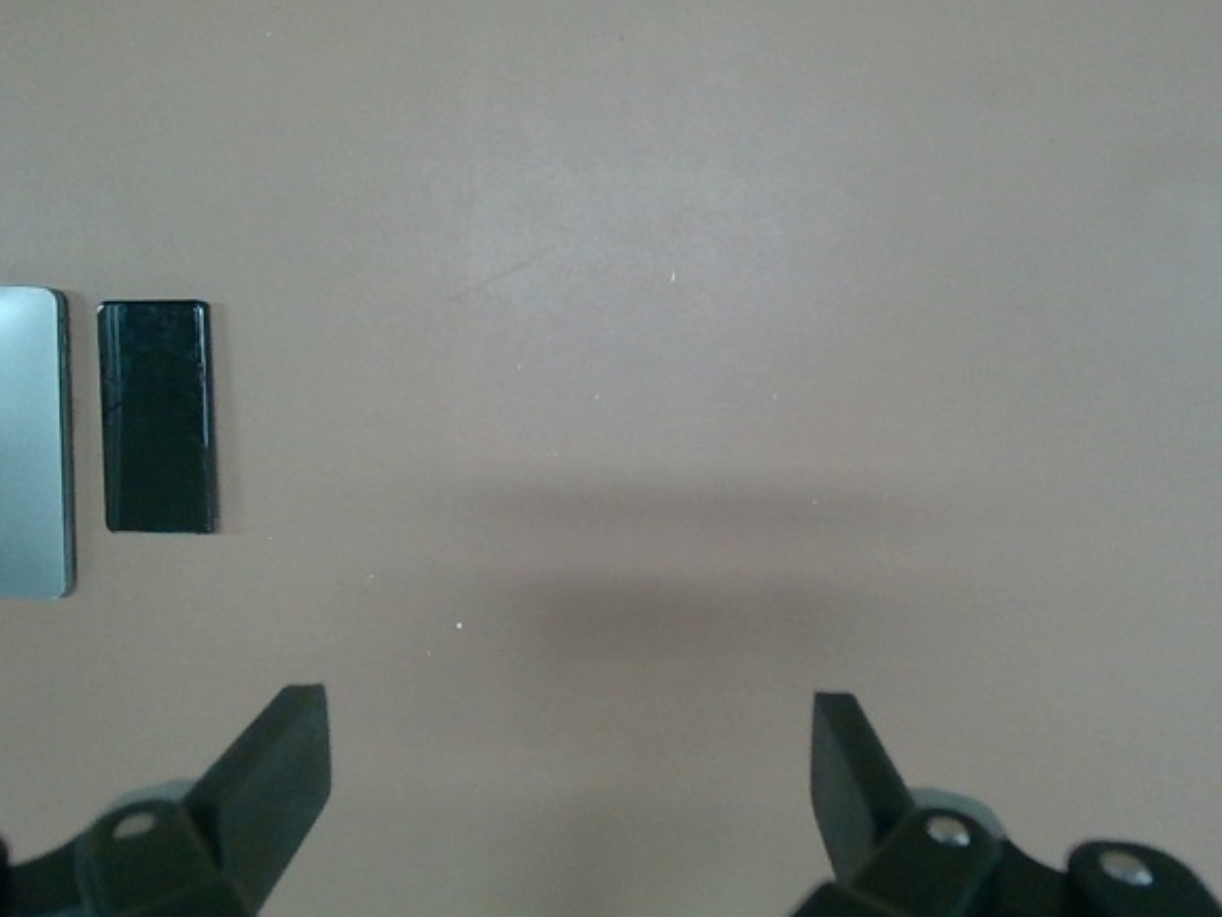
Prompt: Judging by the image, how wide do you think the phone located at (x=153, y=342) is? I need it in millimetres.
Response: 77 mm.

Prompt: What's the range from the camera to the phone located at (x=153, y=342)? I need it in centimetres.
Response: 54.7 cm.

